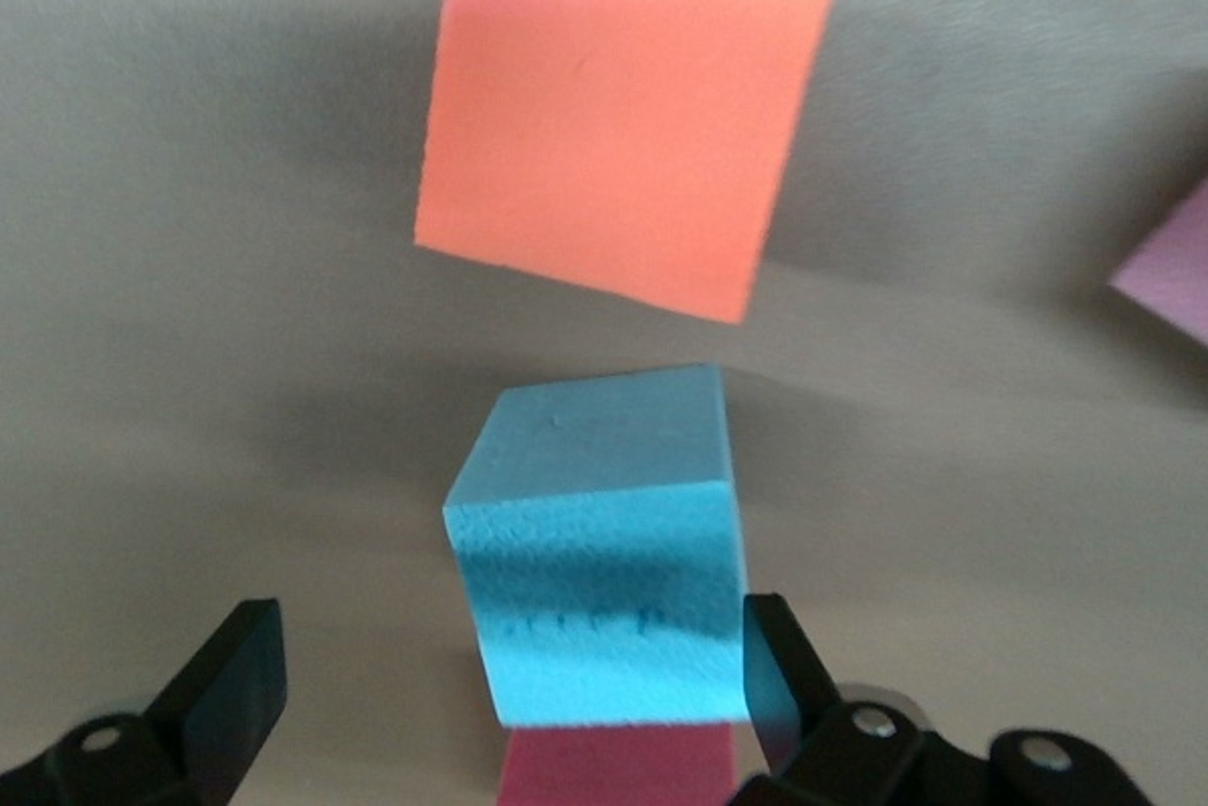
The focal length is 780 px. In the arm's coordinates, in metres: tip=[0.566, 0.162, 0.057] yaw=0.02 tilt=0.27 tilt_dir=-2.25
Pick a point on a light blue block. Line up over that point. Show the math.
Light blue block: at (605, 546)
Where the gripper would land: (515, 608)
Error right in the picture ≈ 0.019 m
Error up in the picture ≈ 0.021 m
Picture right, in the arm's axes = (cos(yaw), sin(yaw)) = (cos(0.02), sin(0.02)) = (1.000, 0.020)
Picture up, in the arm's axes = (-sin(yaw), cos(yaw)) = (-0.020, 1.000)
Move = error right × picture right + error up × picture up = 0.019 × (1.000, 0.020) + 0.021 × (-0.020, 1.000) = (0.019, 0.021) m
New position = tip + move = (0.566, 0.162) + (0.019, 0.021) = (0.585, 0.183) m
Length of the move = √(0.019² + 0.021²) = 0.028 m
Lined up before moving (within 0.02 m)? 0.028 ≥ 0.02, so no
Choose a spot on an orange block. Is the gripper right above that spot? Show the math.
Orange block: at (613, 130)
Where the gripper would land: (515, 608)
Error right in the picture ≈ 0.020 m
Error up in the picture ≈ 0.099 m
Picture right, in the arm's axes = (cos(yaw), sin(yaw)) = (cos(0.02), sin(0.02)) = (1.000, 0.020)
Picture up, in the arm's axes = (-sin(yaw), cos(yaw)) = (-0.020, 1.000)
Move = error right × picture right + error up × picture up = 0.020 × (1.000, 0.020) + 0.099 × (-0.020, 1.000) = (0.018, 0.099) m
New position = tip + move = (0.566, 0.162) + (0.018, 0.099) = (0.584, 0.261) m
Length of the move = √(0.018² + 0.099²) = 0.101 m
Lined up (within 0.02 m)? 0.101 ≥ 0.02, so no
